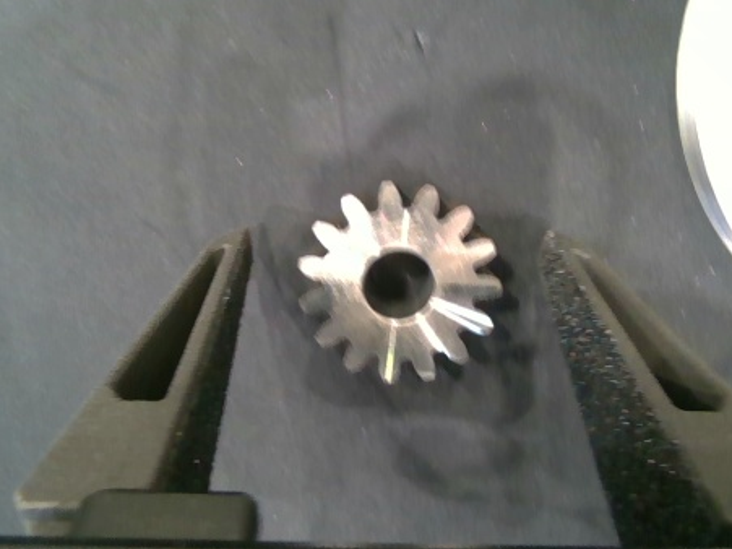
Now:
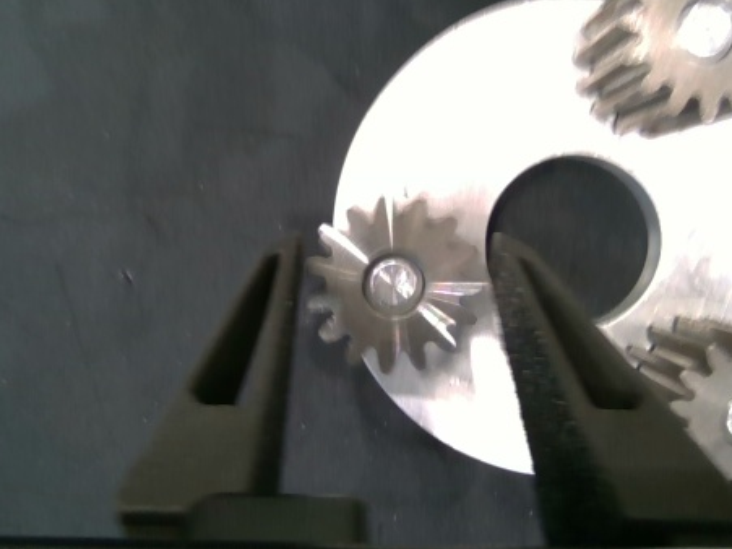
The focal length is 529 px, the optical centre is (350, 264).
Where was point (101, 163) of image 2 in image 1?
out of view
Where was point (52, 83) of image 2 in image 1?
out of view
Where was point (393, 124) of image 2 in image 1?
out of view
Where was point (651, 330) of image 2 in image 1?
out of view
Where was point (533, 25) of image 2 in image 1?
out of view
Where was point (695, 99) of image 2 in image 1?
out of view
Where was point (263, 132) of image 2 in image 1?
out of view
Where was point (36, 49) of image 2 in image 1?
out of view
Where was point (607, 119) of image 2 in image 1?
out of view
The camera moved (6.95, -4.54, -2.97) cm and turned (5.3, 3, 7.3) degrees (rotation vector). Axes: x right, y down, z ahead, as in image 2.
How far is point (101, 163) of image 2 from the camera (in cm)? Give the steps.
Same point in image 1: out of view, so can't triangulate
Depth ≈ 15.7 cm
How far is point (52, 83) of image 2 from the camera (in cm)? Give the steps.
Same point in image 1: out of view, so can't triangulate
Depth ≈ 15.5 cm
